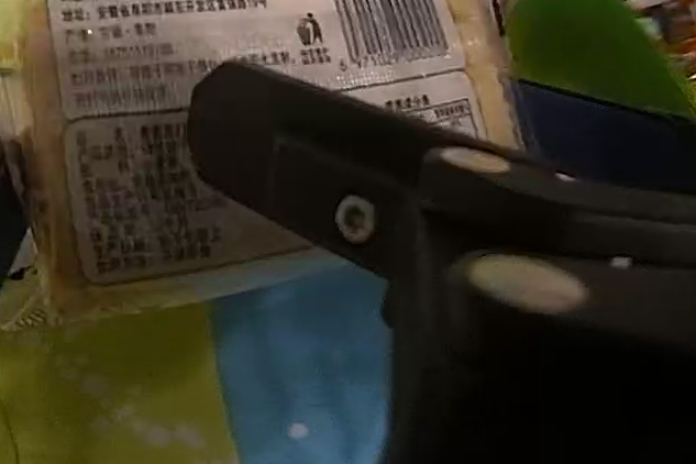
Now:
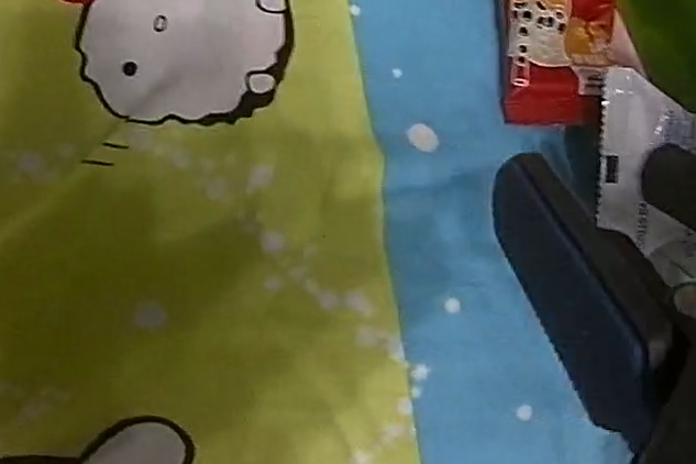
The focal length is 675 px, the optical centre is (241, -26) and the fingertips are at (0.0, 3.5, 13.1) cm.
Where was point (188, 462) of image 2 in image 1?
out of view
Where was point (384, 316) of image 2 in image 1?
[220, 448]
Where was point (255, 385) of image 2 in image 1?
out of view
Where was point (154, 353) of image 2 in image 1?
out of view
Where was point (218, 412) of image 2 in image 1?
out of view
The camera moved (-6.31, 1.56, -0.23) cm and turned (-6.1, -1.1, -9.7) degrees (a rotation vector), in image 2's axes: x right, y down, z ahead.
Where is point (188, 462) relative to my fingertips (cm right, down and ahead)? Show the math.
Match in image 1: out of view, so can't triangulate
Depth by eye ~ 12.4 cm
Right of the camera ~ -1.2 cm
Down from the camera ~ 11.1 cm
Offset = (right, down, depth) - fingertips = (-1.2, 11.1, 12.4) - (0.0, 3.5, 13.1) = (-1.2, 7.6, -0.7) cm
Would the fingertips close on that exact spot? no
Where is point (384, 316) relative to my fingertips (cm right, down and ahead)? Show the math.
Match in image 1: (220, 448)
Lens distortion: too large to triangulate
Depth by eye ~ 16.7 cm
Right of the camera ~ 4.0 cm
Down from the camera ~ 9.5 cm
Offset = (right, down, depth) - fingertips = (4.0, 9.5, 16.7) - (0.0, 3.5, 13.1) = (4.0, 6.0, 3.6) cm
Would the fingertips close on that exact spot? no
